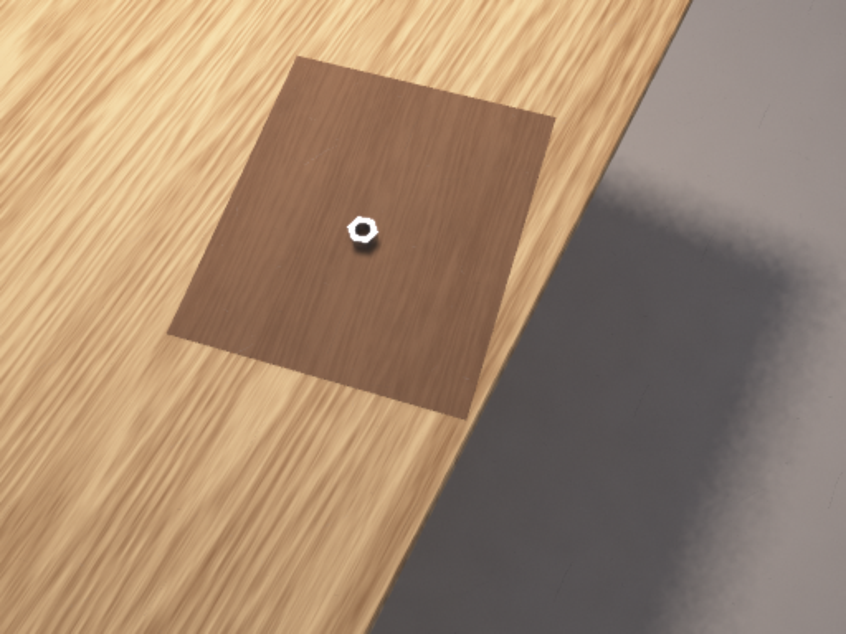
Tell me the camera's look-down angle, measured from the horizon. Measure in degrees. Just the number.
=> 65
